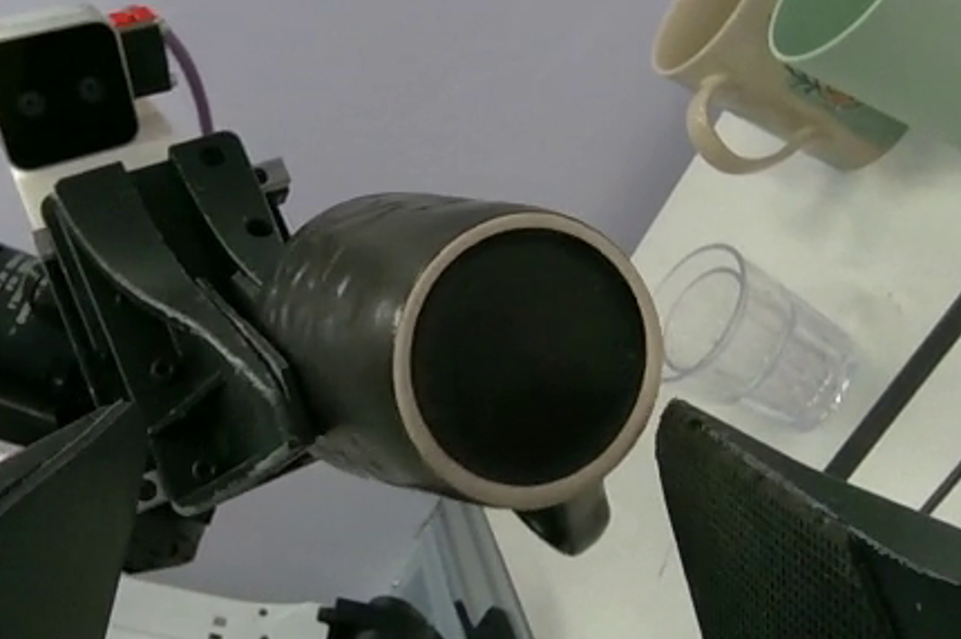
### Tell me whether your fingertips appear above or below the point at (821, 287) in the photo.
below

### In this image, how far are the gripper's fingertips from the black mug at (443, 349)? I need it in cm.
1.4

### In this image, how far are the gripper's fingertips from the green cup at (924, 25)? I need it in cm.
36.0

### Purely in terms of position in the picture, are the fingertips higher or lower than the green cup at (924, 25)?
lower

